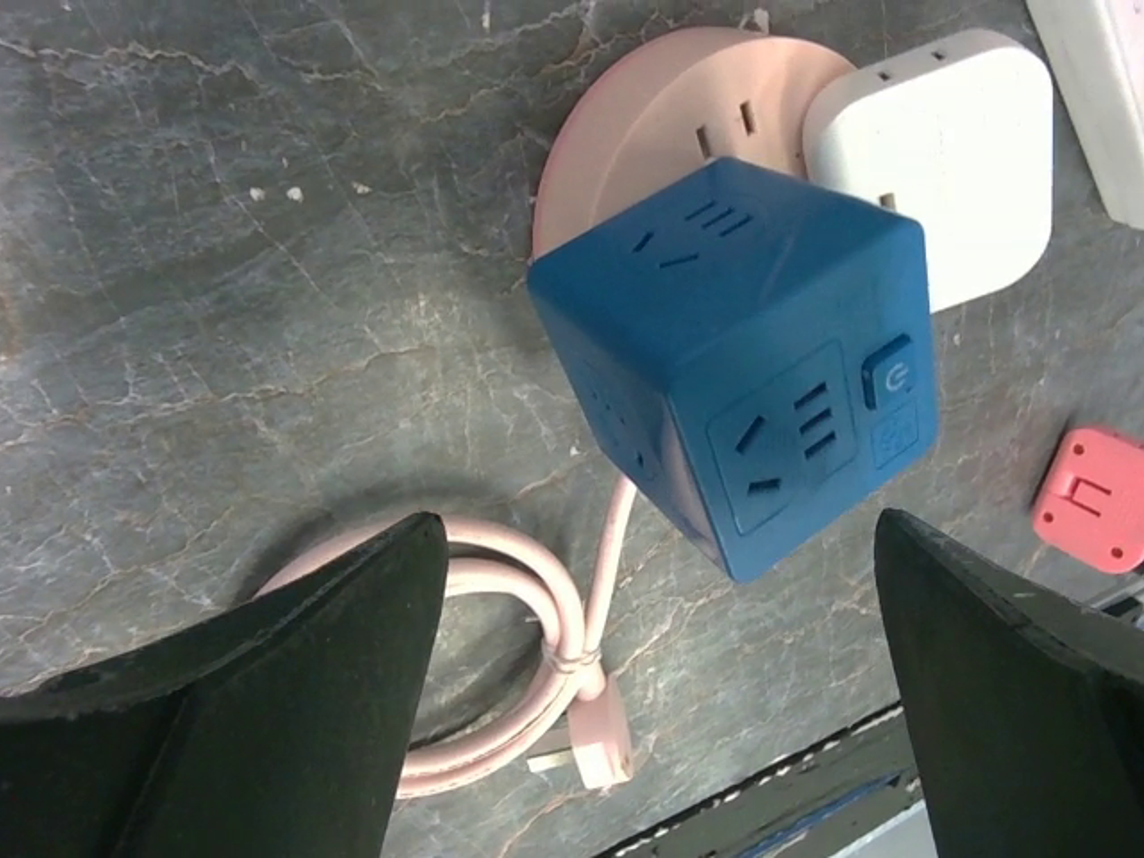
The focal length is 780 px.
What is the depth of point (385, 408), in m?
0.195
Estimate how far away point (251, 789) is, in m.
0.079
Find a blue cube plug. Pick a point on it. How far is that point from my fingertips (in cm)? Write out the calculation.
Where the fingertips would meet: pixel (656, 528), depth ≈ 14.9 cm
Blue cube plug: pixel (730, 304), depth ≈ 13.3 cm
Ahead = object depth − fingertip depth = 13.3 − 14.9 = -1.6 cm
Right of the fingertips ≈ 1.3 cm
Down from the fingertips ≈ -4.0 cm
Straight-line distance = √(ahead² + right² + down²) = √((-1.6)² + 1.3² + (-4.0)²) = 4.5 cm
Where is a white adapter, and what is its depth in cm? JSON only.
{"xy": [930, 126], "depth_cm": 17.5}
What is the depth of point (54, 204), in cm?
14.2
